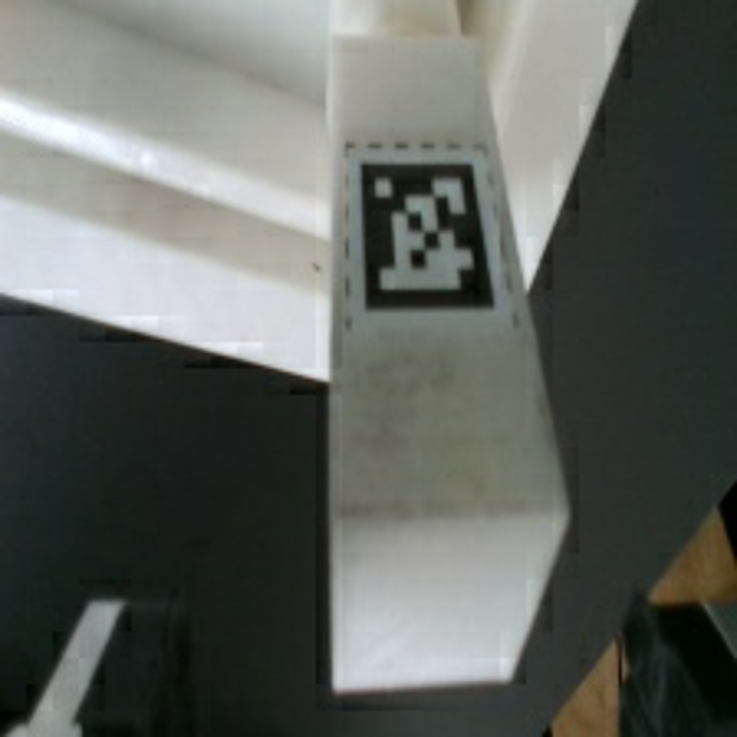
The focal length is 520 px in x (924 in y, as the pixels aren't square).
How far away does point (254, 570) sit from the point where this was shot? Measure in inches. Round it.
Answer: approx. 10 in
Report the point-to-point distance between the leg at (445, 396) and point (254, 570). Measure in inches. Round it.
Answer: approx. 8 in
Which lies at a shorter distance from the camera: point (185, 245) or the leg at (445, 396)?
Answer: the leg at (445, 396)
How much distance separates the camera from point (712, 491)? Measure in inches. Round it.
Answer: approx. 10 in
